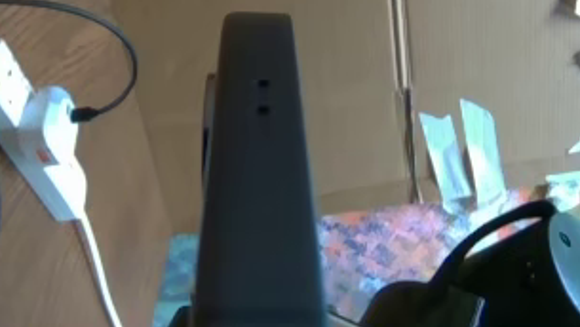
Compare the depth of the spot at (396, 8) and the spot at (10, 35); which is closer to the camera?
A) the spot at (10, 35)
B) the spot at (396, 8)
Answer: A
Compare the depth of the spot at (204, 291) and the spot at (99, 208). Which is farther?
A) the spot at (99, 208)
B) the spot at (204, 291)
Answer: A
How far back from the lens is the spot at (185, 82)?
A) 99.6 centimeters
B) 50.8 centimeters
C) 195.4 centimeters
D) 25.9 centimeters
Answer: A
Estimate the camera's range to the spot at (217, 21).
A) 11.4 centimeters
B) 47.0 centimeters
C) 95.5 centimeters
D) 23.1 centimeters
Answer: C
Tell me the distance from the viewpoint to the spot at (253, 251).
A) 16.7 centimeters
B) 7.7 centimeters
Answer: B
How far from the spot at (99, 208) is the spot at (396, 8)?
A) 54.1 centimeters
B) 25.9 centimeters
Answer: A
